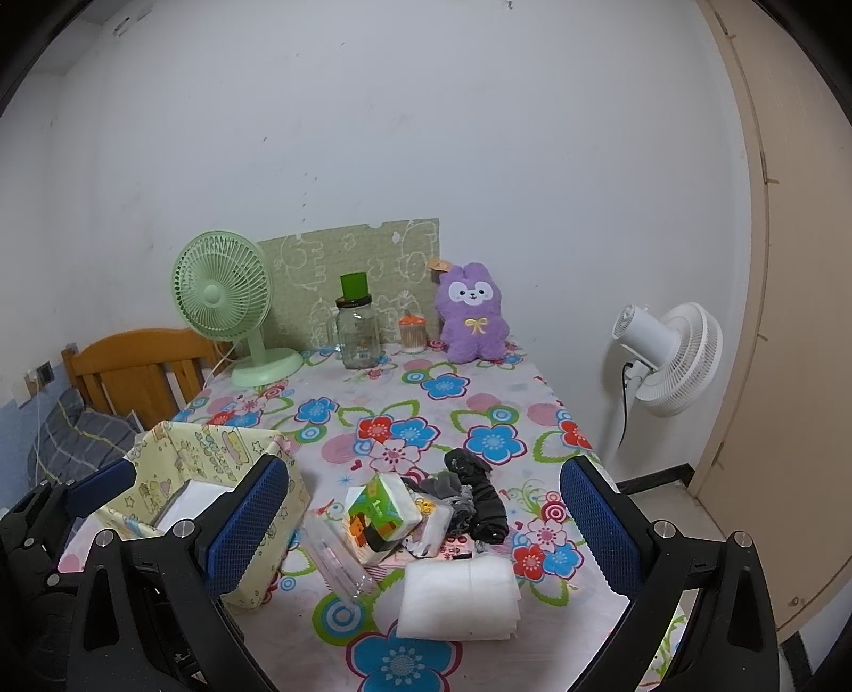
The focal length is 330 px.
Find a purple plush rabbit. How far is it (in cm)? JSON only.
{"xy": [468, 294], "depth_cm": 64.5}
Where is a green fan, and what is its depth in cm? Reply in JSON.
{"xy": [220, 277], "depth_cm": 48.0}
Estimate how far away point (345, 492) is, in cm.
34.5
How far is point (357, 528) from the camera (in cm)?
25.6
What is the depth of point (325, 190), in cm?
63.5
